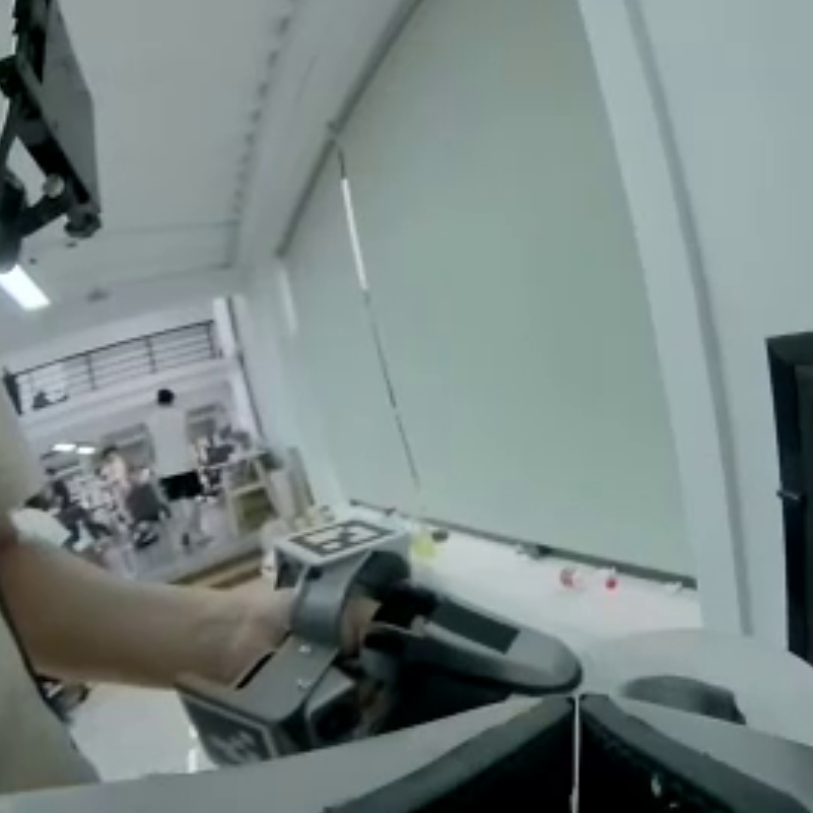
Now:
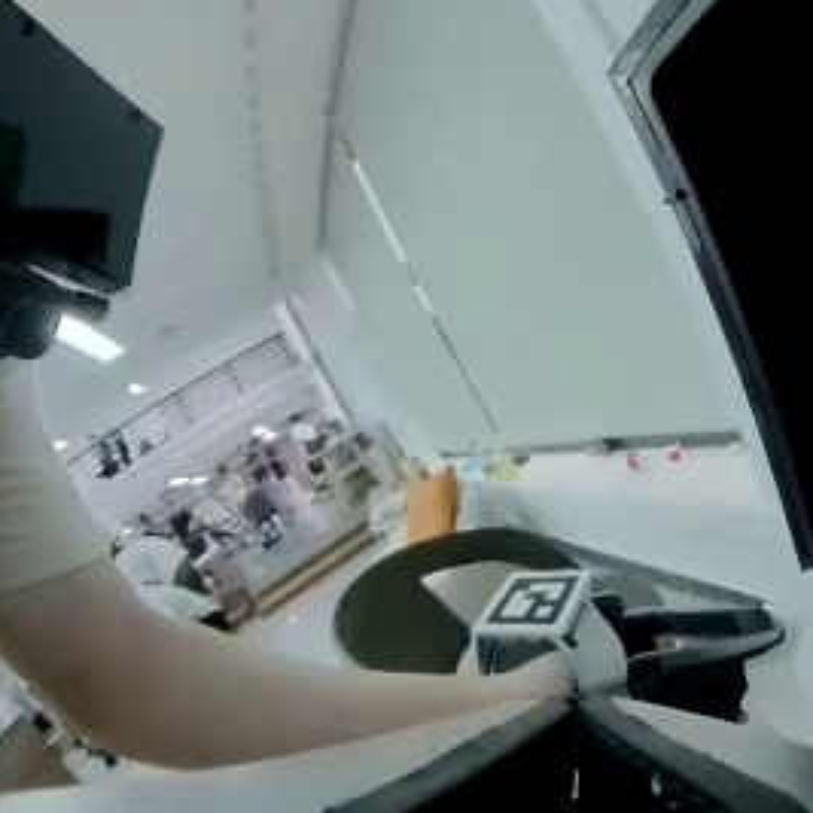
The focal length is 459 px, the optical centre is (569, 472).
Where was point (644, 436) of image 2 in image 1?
[578, 553]
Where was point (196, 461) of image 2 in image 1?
[86, 430]
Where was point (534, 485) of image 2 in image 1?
[453, 568]
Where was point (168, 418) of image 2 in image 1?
[72, 378]
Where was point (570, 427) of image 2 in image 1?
[501, 522]
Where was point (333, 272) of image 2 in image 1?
[285, 283]
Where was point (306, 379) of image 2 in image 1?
[222, 375]
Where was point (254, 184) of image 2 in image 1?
[234, 170]
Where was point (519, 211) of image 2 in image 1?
[508, 300]
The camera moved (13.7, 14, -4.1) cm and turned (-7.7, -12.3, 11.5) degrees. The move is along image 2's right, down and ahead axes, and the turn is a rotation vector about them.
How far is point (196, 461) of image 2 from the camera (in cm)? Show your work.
Match in image 1: (86, 430)
Lens distortion: too large to triangulate
Estimated depth ≈ 417.1 cm
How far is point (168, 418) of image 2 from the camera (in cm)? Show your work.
Match in image 1: (72, 378)
Lens distortion: too large to triangulate
Estimated depth ≈ 411.4 cm
